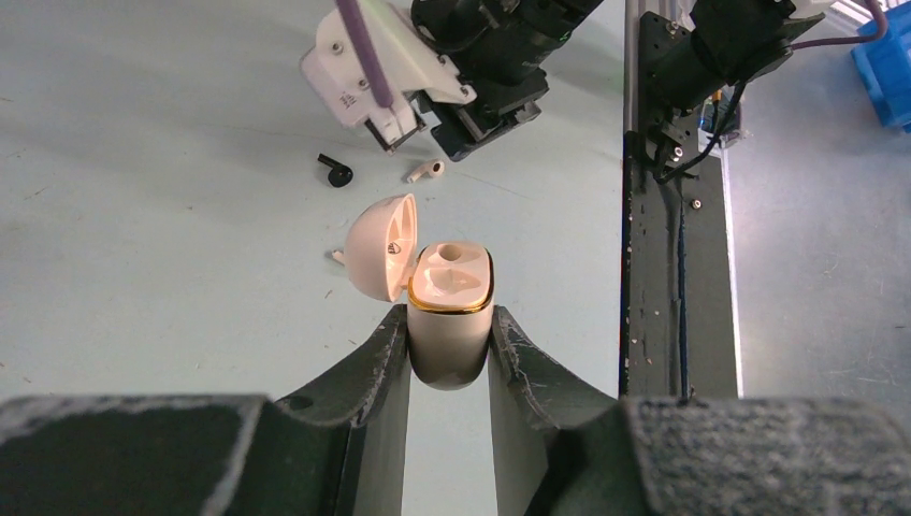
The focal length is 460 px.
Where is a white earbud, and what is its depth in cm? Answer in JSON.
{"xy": [431, 169], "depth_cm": 37.2}
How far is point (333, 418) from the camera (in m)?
0.067
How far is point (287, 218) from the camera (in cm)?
32.7
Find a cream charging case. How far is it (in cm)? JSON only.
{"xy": [447, 278], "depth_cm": 12.3}
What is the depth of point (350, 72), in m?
0.205
